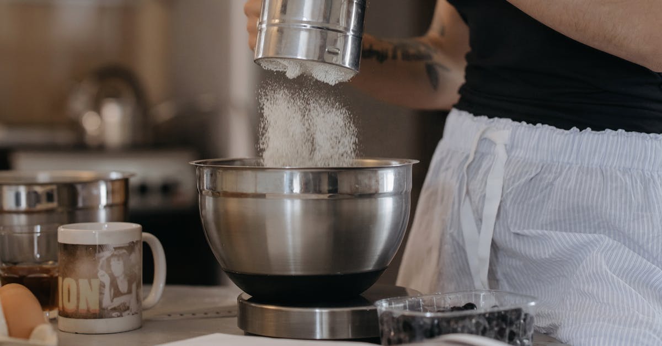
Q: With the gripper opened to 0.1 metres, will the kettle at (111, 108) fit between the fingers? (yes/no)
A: No
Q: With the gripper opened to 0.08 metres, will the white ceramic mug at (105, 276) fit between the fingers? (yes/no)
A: No
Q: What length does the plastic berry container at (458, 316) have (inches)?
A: 5 inches end to end.
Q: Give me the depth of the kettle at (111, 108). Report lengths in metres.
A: The camera is 3.12 metres from the kettle at (111, 108).
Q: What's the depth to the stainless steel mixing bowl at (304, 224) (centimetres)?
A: The camera is 108 centimetres from the stainless steel mixing bowl at (304, 224).
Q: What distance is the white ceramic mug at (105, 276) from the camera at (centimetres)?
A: 113 centimetres.
